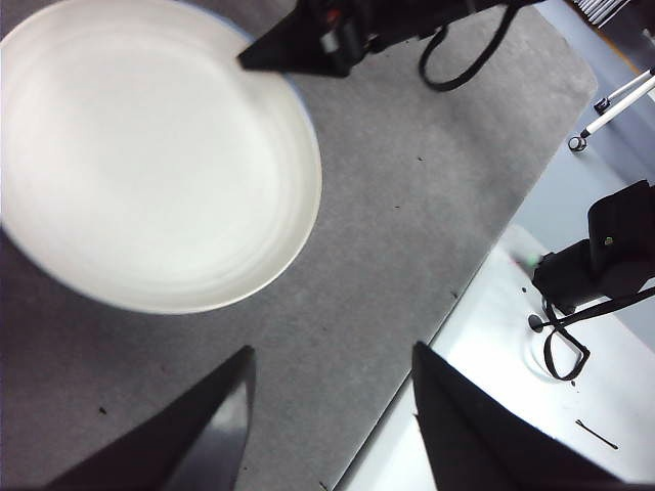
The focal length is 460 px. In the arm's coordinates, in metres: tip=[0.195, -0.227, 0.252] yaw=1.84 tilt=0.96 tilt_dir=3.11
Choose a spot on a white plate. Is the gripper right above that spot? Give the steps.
White plate: at (143, 154)
Where the gripper would land: (202, 460)
Gap right in the image ~ -0.074 m
Gap up in the image ~ 0.171 m
Image right, in the arm's axes = (cos(yaw), sin(yaw)) = (cos(1.84), sin(1.84)) = (-0.266, 0.964)
Image up, in the arm's axes = (-sin(yaw), cos(yaw)) = (-0.964, -0.266)
Move = gap right * image right + gap up * image up = -0.074 * (-0.266, 0.964) + 0.171 * (-0.964, -0.266) = (-0.145, -0.117) m
Target = tip + move = (0.195, -0.227) + (-0.145, -0.117) = (0.050, -0.344) m
Distance to move = sqrt((-0.145)**2 + (-0.117)**2) = 0.186 m
Lined up (within 0.02 m)? 0.186 >= 0.02, so no
